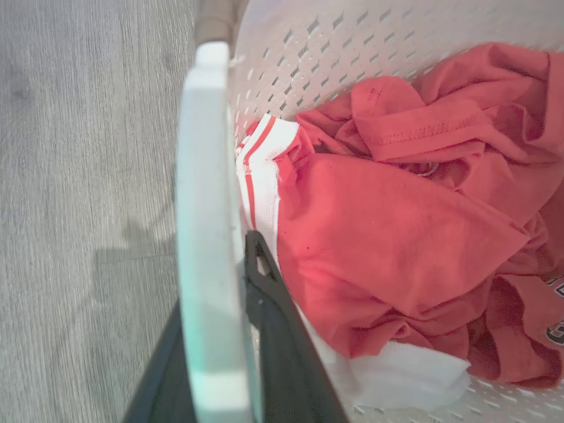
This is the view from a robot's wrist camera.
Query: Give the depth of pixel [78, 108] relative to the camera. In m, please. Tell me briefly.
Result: The range from the camera to pixel [78, 108] is 0.234m.
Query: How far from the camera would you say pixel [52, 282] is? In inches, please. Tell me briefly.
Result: Measured from the camera, pixel [52, 282] is 8.9in away.
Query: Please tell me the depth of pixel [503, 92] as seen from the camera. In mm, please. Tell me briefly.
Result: Pixel [503, 92] is at a depth of 173mm.
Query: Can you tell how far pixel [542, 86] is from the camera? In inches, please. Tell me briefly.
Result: From where the picture was taken, pixel [542, 86] is about 6.7in away.
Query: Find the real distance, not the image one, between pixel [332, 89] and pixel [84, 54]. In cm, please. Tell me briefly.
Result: The real-world distance between pixel [332, 89] and pixel [84, 54] is approximately 23.2cm.
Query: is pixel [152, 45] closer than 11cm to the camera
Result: No
